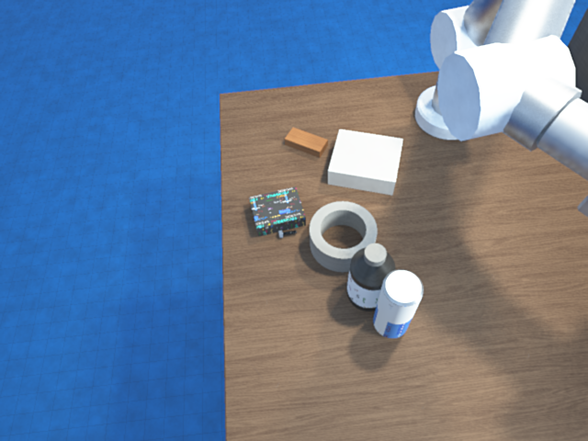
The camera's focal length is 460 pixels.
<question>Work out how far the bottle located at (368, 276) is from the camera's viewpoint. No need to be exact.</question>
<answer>65 cm</answer>
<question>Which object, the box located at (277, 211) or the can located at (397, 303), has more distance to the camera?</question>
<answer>the box</answer>
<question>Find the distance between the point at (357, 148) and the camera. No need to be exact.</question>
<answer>87 cm</answer>
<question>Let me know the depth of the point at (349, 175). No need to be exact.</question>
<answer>84 cm</answer>
